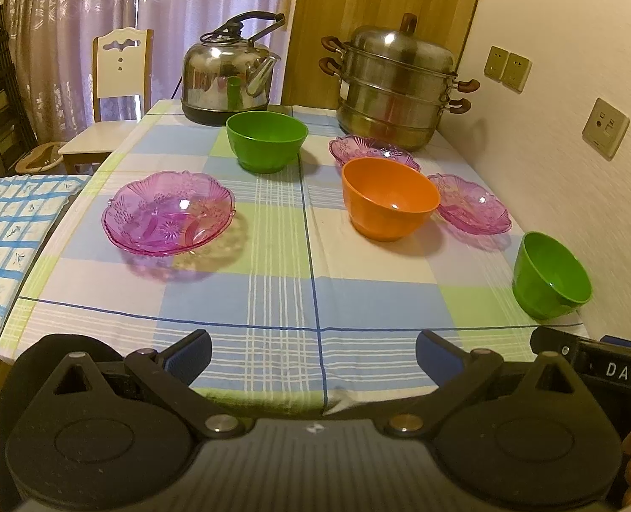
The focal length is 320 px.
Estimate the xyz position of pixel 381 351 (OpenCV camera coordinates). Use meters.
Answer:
(0.072, 0.105, 0.328)

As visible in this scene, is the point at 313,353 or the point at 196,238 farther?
the point at 196,238

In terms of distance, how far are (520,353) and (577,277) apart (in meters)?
0.187

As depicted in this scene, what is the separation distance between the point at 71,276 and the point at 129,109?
1.652 meters

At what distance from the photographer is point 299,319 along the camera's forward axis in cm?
34.4

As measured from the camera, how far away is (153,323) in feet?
0.987

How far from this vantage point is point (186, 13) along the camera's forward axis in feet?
3.871

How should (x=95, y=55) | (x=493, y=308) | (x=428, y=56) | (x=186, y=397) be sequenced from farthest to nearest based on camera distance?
(x=95, y=55), (x=428, y=56), (x=493, y=308), (x=186, y=397)

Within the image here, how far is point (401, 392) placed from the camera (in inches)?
11.58

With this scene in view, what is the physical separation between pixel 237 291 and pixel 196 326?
66 mm

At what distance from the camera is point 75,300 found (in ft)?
0.958

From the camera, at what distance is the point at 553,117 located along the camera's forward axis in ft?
1.528

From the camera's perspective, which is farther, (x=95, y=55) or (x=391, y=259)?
(x=95, y=55)

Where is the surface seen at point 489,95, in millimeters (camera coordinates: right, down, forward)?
(463, -427, 666)

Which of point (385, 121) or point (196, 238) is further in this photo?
point (385, 121)

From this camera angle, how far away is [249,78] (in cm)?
61.0

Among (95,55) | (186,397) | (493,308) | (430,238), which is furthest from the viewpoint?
(95,55)

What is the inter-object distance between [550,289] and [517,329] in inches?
3.07

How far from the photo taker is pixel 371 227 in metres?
0.436

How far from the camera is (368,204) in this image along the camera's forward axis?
401 millimetres

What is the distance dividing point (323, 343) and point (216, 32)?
2.466ft

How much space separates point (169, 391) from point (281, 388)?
23.2 cm

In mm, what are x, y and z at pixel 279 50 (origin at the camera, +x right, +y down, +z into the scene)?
(-183, -1042, 1346)
